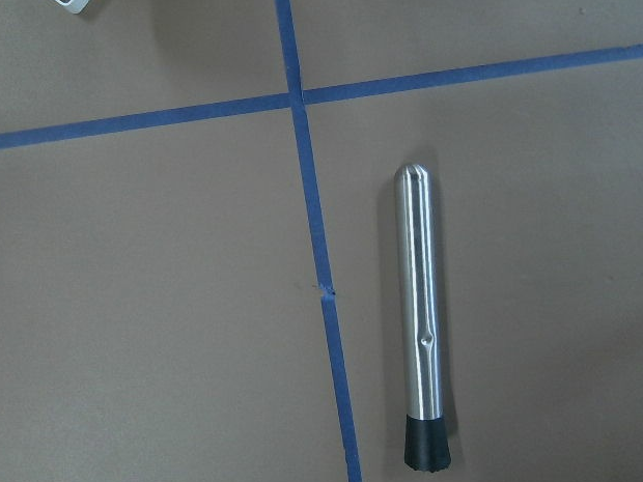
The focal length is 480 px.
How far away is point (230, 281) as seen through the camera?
1.105 ft

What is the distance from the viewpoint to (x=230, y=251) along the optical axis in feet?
1.099

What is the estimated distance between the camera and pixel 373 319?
0.345 meters

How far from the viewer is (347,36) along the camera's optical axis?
0.328 meters

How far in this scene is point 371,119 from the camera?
0.334 meters

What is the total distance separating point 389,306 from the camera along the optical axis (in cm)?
34.4

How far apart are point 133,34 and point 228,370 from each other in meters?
0.238

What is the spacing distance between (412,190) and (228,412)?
0.202 meters

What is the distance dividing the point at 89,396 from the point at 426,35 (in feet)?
1.126

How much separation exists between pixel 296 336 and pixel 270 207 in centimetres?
9.3

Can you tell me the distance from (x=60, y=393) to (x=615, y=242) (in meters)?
0.410

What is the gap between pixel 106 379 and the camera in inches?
13.27

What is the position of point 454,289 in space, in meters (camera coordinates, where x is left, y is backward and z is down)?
(-0.096, -0.346, 0.035)

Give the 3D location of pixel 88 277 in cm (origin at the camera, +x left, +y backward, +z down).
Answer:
(16.0, -33.1, 2.5)

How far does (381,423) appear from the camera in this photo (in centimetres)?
35.1

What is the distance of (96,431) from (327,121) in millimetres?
271

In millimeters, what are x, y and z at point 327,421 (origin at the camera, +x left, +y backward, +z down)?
(-4, -348, 130)

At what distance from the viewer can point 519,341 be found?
35.2cm

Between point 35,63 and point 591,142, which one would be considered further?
point 591,142
